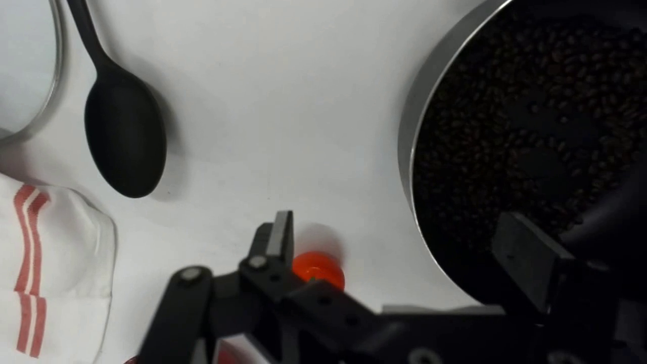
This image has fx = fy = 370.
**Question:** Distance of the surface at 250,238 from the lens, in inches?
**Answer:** 15.4 inches

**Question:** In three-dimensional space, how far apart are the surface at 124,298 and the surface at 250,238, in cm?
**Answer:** 17.7 centimetres

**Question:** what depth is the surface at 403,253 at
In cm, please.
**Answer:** 38.5 centimetres

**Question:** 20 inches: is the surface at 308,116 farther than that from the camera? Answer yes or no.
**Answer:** no

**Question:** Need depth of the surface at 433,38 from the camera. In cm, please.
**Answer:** 31.1 centimetres

